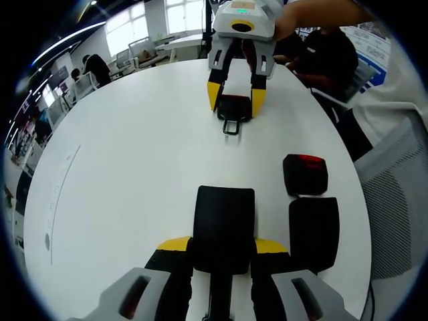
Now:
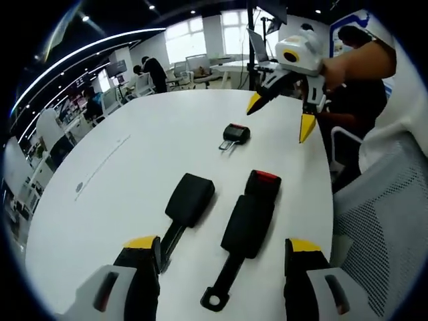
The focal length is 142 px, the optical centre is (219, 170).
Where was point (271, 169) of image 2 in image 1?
[298, 149]
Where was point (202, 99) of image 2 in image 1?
[163, 75]
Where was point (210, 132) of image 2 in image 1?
[194, 111]
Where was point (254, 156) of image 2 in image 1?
[272, 136]
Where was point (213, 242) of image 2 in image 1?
hidden
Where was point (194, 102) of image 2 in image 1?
[153, 81]
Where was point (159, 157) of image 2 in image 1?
[132, 169]
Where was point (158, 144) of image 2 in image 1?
[123, 147]
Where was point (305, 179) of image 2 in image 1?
[331, 154]
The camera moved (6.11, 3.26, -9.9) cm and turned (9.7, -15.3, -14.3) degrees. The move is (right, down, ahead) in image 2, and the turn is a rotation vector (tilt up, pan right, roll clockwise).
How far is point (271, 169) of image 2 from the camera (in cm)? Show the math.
In image 1: (298, 149)
Lens distortion: too large to triangulate
Estimated depth ≈ 23.8 cm
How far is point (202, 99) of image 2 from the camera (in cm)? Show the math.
In image 1: (163, 75)
Lens distortion: too large to triangulate
Estimated depth ≈ 50.5 cm
